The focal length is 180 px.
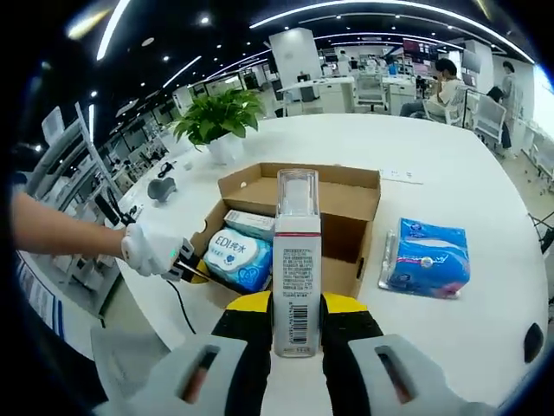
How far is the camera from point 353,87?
94.04 inches

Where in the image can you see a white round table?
[450,173]

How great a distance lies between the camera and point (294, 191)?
0.353 ft

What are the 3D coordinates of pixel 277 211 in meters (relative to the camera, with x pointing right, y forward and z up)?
(-0.008, 0.107, 0.000)

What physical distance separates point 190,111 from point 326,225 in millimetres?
649

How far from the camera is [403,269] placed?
0.206m

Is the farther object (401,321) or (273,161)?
(273,161)

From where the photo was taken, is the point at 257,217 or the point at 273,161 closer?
the point at 257,217

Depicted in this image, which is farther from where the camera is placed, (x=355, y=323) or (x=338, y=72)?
(x=338, y=72)

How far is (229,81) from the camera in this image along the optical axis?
4611mm

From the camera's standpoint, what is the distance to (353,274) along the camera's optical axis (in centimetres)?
27.2

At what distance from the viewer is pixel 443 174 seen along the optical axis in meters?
0.376

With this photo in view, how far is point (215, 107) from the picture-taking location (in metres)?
0.546

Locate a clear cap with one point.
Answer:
[298,194]

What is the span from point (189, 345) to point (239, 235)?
0.269 meters

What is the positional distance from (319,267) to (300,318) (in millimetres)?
32

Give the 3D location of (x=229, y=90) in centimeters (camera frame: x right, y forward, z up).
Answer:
(-23.2, 55.4, 45.9)

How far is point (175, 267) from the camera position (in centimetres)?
24.2

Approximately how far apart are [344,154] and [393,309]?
18.50 inches
